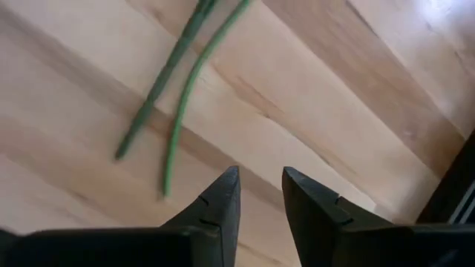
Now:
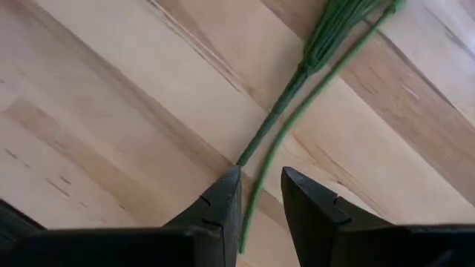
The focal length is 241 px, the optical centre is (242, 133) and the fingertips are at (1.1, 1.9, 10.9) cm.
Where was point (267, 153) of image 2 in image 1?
[184, 86]
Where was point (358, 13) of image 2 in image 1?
out of view
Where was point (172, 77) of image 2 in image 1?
out of view
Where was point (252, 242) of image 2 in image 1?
[176, 183]
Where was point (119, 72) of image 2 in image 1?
out of view
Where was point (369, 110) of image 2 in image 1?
[293, 37]
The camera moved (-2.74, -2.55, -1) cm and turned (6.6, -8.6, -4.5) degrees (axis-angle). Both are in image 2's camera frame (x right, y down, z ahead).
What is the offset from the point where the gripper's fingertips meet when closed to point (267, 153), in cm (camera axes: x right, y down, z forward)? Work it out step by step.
In image 1: (184, 86)
Lens distortion: small
With the camera's turn undone = (184, 86) rotated by (-6.6, 8.6, 4.5) degrees = (224, 112)
Shift in x = 224 - 267 = -43 px
Pixels from centre = 224 - 242 = -18 px
Depth = (focal length × move right - pixels from centre × move ahead) / shift = (241 × (-2.74) - (-18) × (-1)) / (-43) = (-660.34 - 18) / (-43) = -678.34 / (-43) = 15.8 cm
Right of the camera = (x - centre x) × depth / focal length = (267 - 242) × 15.8 / 241 = 1.6 cm
Down from the camera = (y - centre y) × depth / focal length = (153 - 133) × 15.8 / 241 = 1.3 cm
From the fingertips = (right, down, depth) - fingertips = (1.6, 1.3, 15.8) - (1.1, 1.9, 10.9) = (0.5, -0.6, 4.9) cm
Would closing now pinch that exact spot? no
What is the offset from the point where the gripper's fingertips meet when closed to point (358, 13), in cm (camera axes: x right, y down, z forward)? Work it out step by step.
In image 1: out of view, so can't triangulate
Depth by eye ≈ 14.9 cm
Right of the camera ≈ 7.3 cm
Down from the camera ≈ -7.5 cm
From the fingertips = (right, down, depth) - fingertips = (7.3, -7.5, 14.9) - (1.1, 1.9, 10.9) = (6.2, -9.4, 4.0) cm
Would closing now pinch that exact spot? no
